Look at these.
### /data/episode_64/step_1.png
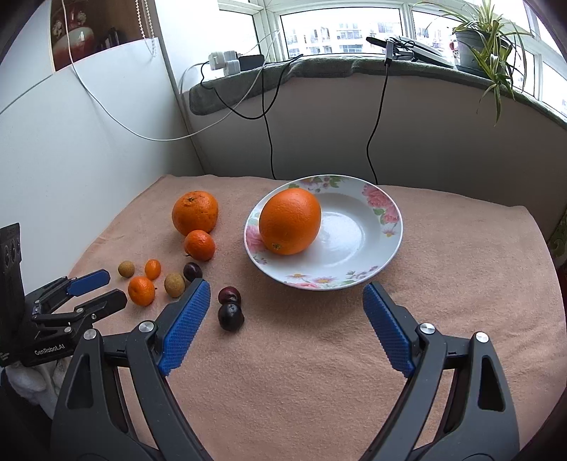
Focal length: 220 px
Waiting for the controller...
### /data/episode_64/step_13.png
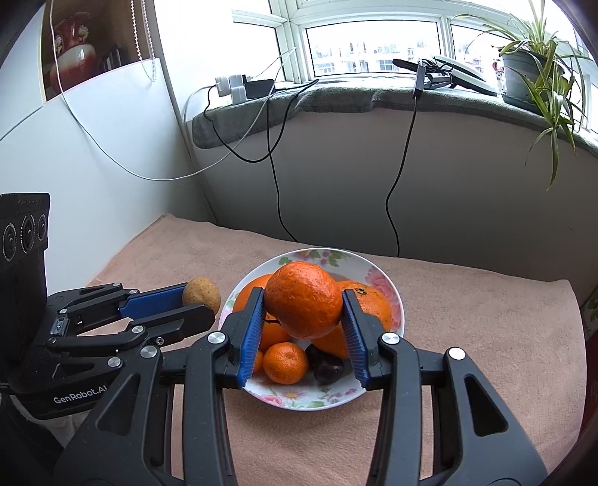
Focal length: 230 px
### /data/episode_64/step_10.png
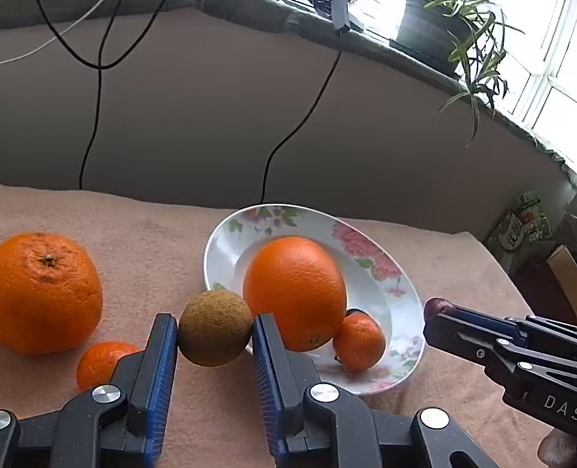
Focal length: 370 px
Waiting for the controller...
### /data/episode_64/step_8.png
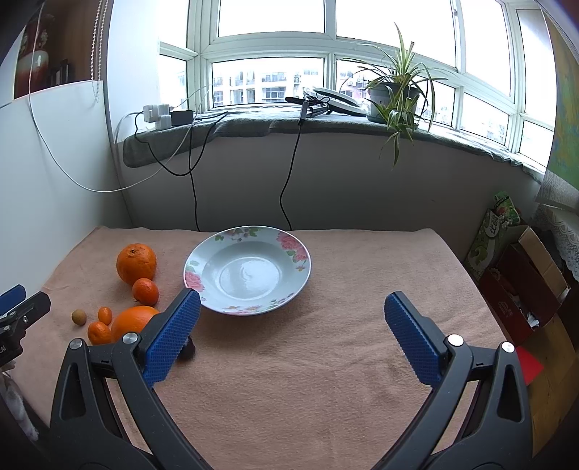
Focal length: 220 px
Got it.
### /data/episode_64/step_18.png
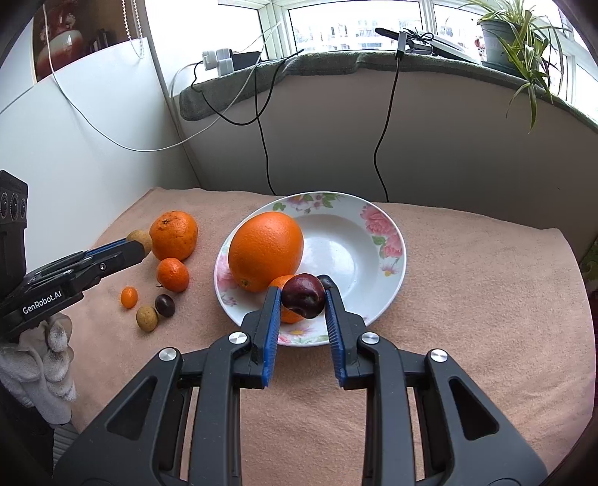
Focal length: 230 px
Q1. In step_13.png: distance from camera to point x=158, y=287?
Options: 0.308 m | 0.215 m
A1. 0.308 m

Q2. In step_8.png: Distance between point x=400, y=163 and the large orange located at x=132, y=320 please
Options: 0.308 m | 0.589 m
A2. 0.589 m

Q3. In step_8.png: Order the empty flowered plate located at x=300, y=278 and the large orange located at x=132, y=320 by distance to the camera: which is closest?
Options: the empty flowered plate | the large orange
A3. the large orange

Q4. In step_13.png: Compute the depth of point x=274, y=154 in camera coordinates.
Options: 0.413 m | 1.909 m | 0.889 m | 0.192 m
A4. 0.413 m

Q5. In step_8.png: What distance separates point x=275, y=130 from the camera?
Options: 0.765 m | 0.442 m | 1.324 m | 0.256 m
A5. 0.442 m

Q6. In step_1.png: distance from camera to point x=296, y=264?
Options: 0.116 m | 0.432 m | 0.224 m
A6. 0.224 m

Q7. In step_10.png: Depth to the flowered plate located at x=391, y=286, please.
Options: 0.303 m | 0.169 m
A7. 0.303 m

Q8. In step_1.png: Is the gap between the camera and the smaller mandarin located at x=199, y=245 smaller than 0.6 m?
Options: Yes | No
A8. Yes

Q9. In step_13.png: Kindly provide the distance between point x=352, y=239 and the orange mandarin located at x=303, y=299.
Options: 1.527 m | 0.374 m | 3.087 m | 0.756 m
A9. 0.374 m

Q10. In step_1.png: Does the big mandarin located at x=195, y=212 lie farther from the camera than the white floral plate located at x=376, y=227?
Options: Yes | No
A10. Yes

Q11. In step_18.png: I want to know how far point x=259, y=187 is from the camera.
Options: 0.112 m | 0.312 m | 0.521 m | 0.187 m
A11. 0.521 m

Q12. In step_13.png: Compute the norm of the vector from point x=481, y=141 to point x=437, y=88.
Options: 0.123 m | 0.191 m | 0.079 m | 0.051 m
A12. 0.123 m

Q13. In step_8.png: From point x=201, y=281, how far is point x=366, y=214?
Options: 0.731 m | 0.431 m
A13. 0.431 m

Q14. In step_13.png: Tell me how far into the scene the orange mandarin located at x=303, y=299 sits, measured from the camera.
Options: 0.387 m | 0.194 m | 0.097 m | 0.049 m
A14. 0.097 m

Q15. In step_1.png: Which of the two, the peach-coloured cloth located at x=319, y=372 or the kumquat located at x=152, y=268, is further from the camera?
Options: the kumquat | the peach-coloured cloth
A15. the kumquat

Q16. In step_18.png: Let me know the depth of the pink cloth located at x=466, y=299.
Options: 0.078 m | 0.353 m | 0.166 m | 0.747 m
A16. 0.166 m

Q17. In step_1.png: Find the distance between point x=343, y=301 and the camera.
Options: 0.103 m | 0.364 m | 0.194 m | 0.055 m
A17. 0.194 m

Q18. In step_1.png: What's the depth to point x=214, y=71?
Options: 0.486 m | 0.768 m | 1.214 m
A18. 0.486 m

